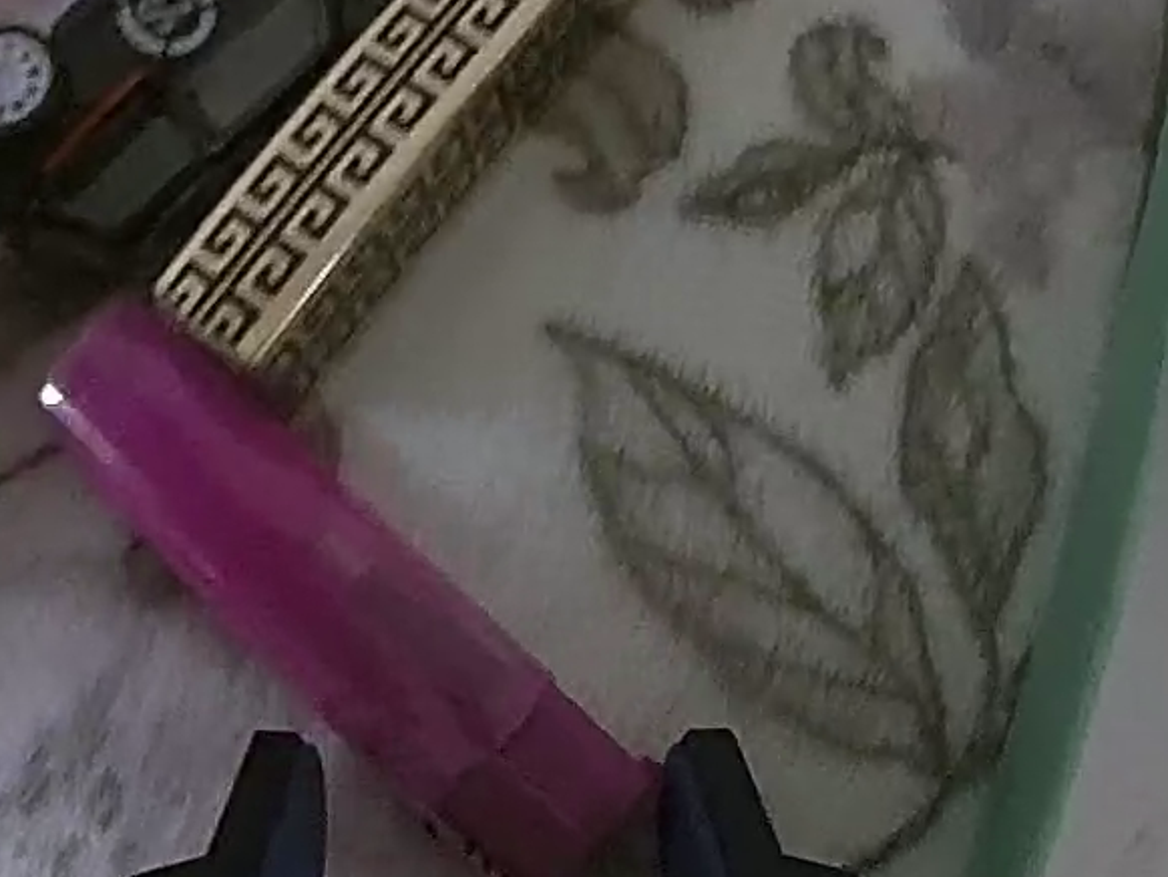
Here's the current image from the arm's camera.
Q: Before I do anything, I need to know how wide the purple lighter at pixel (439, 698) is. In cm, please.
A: about 1.8 cm
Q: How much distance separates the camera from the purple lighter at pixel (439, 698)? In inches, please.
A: about 4.6 in
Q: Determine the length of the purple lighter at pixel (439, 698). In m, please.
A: about 0.074 m
